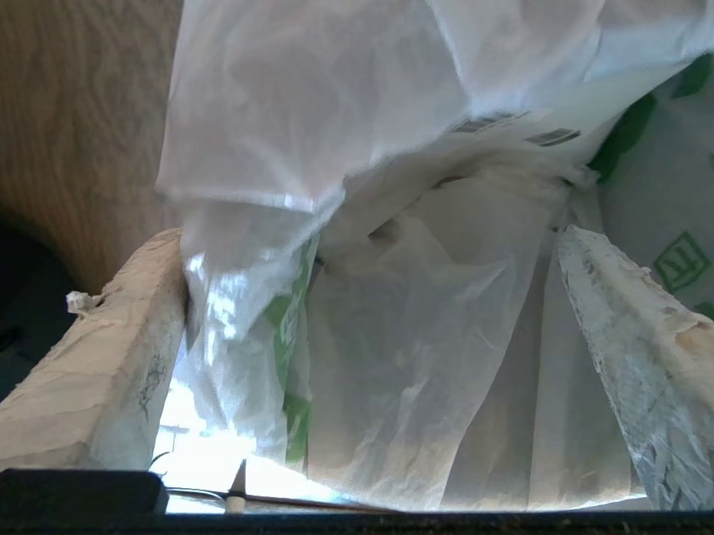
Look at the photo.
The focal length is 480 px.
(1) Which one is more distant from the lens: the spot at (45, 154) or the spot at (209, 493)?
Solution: spot at (209, 493)
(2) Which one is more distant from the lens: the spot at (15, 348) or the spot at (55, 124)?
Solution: spot at (55, 124)
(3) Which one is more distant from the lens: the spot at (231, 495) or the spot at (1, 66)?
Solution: spot at (231, 495)
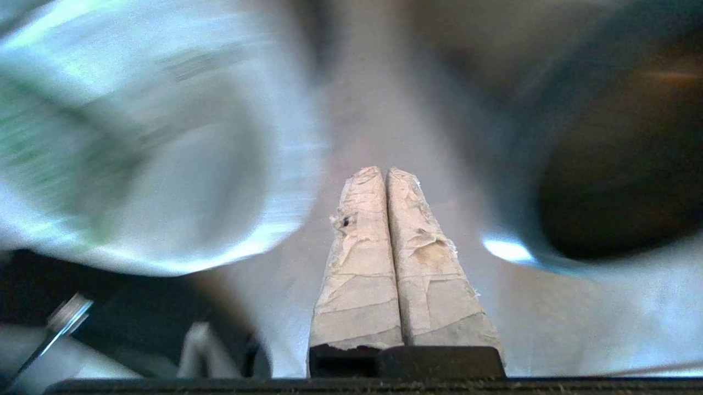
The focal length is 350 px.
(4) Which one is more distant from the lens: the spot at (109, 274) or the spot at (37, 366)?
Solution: spot at (109, 274)
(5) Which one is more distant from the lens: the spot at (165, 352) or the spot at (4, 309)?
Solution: spot at (165, 352)
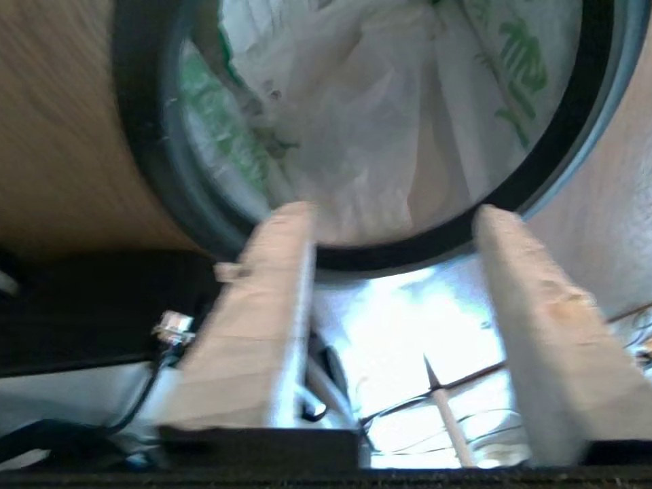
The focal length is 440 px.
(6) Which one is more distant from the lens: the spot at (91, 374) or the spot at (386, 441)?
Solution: spot at (386, 441)
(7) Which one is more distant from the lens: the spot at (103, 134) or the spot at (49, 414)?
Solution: spot at (103, 134)
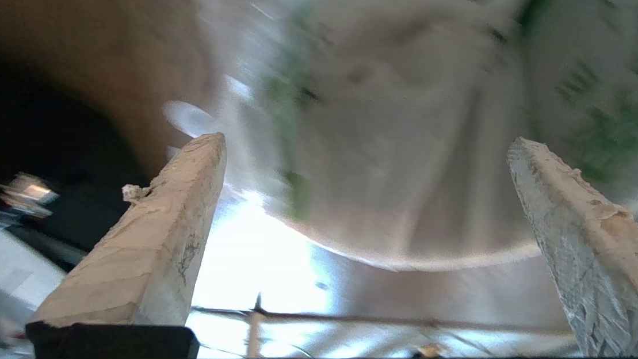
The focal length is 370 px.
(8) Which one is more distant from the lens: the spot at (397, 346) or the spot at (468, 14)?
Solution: spot at (397, 346)
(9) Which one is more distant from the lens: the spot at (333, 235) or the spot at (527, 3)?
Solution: spot at (527, 3)
